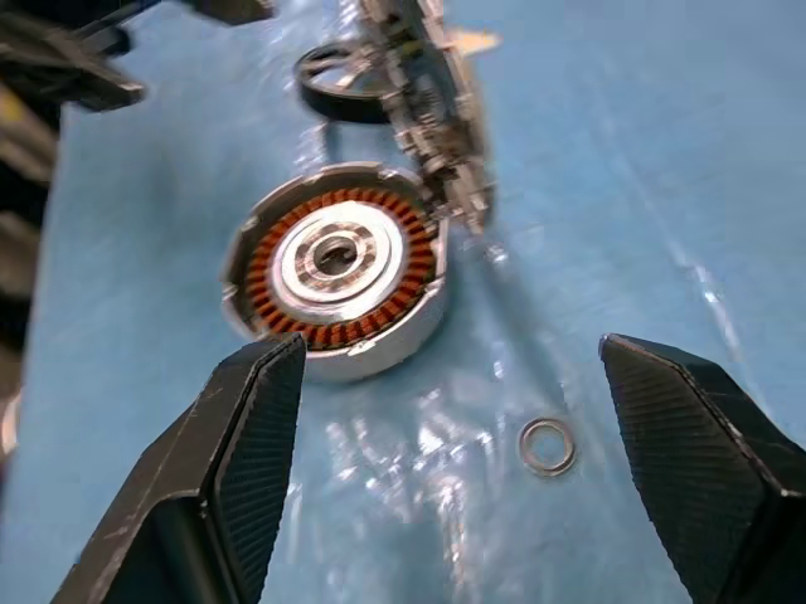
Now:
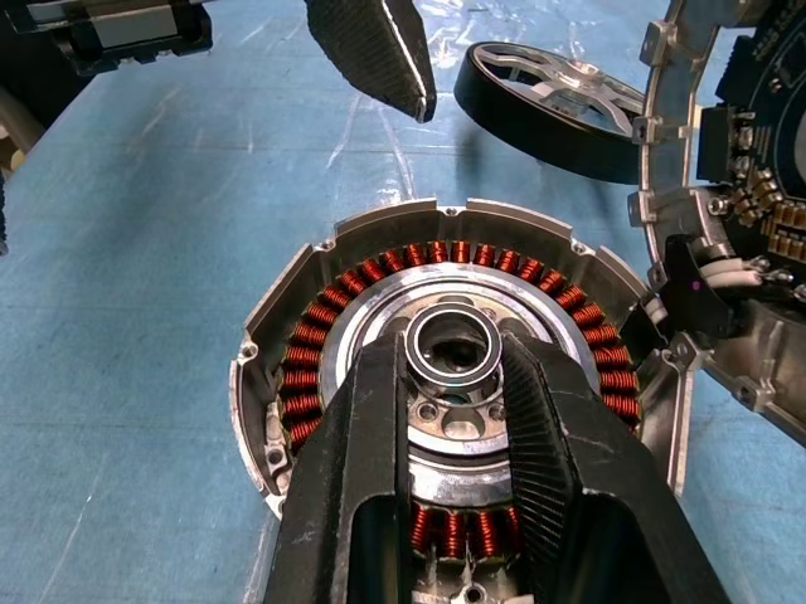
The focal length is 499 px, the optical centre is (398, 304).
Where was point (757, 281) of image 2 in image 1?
[442, 164]
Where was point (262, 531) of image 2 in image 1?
hidden
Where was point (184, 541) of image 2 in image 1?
hidden
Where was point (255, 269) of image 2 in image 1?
[221, 261]
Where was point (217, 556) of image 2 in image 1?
hidden
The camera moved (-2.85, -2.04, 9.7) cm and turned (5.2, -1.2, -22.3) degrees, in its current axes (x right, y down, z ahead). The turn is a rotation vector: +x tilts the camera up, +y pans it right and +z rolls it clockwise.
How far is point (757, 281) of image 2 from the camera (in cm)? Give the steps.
Same point in image 1: (442, 164)
Lens distortion: small
Corrected for the turn = (442, 164) rotated by (-5.2, 1.2, 22.3) degrees = (492, 239)
Parallax in x = 492 − 757 = -265 px
Pixels from centre = 492 − 398 = 94 px
Depth = (focal length × move right − pixels from centre × move ahead) / parallax = (499 × (-2.85) − 94 × 9.7) / (-265) = (-1422.15 − 911.8) / (-265) = -2333.95 / (-265) = 8.8 cm
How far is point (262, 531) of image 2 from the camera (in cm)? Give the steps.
Same point in image 1: hidden, so can't triangulate
Depth by eye ≈ 11.2 cm
